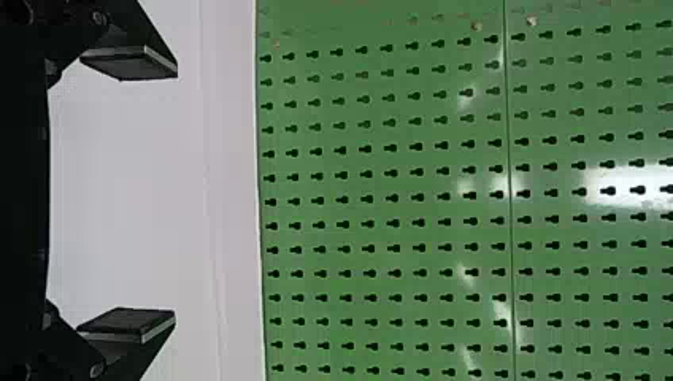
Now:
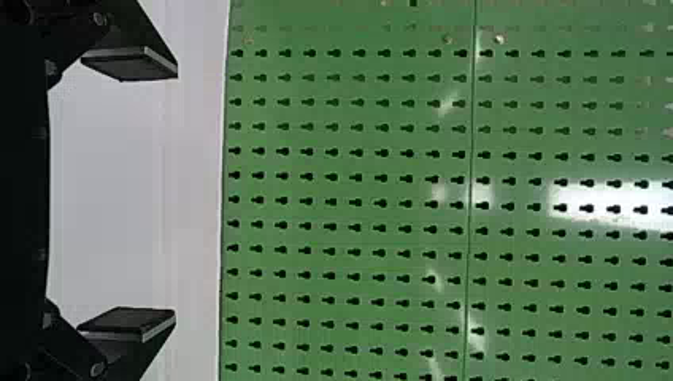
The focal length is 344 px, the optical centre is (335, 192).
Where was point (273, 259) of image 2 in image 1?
[313, 259]
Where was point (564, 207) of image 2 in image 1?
[612, 190]
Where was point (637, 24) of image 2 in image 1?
out of view
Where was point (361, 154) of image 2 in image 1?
[395, 149]
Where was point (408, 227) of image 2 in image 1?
[448, 220]
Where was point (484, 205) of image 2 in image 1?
[526, 193]
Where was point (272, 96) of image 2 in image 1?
[302, 97]
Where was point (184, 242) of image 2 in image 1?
[226, 247]
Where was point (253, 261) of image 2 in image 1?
[293, 262]
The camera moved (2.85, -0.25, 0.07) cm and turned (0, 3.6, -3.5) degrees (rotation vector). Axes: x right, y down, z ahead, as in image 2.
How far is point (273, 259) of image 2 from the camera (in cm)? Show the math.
Match in image 1: (313, 259)
Lens distortion: small
Without the rotation = (313, 259) rotated by (0, -3.6, 3.5) degrees = (287, 257)
Disparity in x = 287 - 273 = 14 px
Pixels from centre = 287 - 335 = -48 px
Depth = (focal length * move right - pixels from centre * move ahead) / disparity = (344 * 2.85 - (-48) * 0.07) / 14 = (980.4 - (-3.36)) / 14 = 983.76 / 14 = 70.3 cm
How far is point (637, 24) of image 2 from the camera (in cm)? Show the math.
Match in image 1: out of view, so can't triangulate
Estimated depth ≈ 64.7 cm
